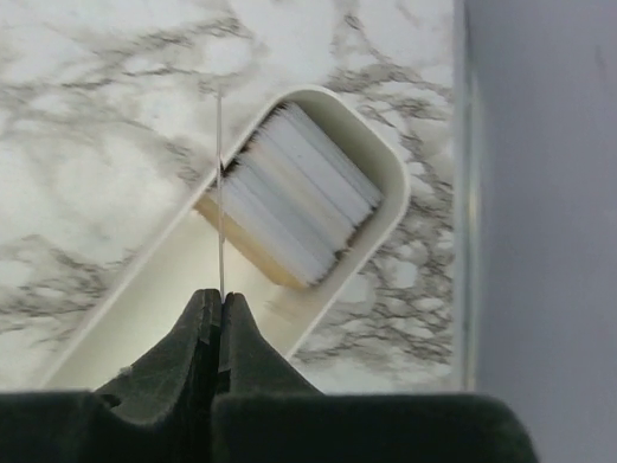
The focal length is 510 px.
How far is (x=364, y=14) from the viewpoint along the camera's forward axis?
38.5cm

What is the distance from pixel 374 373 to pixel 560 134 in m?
0.213

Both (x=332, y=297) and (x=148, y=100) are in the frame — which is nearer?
(x=332, y=297)

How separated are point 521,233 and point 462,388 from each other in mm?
130

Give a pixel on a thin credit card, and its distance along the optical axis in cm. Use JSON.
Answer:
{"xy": [220, 188], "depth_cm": 29.7}

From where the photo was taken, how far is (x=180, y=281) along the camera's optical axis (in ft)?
1.123

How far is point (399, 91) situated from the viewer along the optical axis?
0.395 meters

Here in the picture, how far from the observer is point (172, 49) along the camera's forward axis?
33.8 cm

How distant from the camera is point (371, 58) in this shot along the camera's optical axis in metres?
0.387

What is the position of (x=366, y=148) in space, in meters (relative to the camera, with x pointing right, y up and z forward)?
(0.034, 0.050, 0.319)

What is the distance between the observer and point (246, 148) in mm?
304

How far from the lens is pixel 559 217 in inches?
14.86

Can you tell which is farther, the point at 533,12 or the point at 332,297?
the point at 533,12

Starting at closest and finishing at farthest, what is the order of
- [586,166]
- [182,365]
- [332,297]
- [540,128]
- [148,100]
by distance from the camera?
1. [182,365]
2. [332,297]
3. [148,100]
4. [586,166]
5. [540,128]

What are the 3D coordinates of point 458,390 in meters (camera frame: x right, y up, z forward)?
(0.117, -0.125, 0.421)

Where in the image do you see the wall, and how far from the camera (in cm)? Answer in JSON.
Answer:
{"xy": [589, 188], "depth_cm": 35.4}

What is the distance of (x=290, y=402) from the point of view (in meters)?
0.033

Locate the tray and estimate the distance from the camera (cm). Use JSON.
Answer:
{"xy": [180, 268], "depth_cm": 34.2}

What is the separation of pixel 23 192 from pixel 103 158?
5.5 cm

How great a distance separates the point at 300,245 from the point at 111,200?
0.128 meters
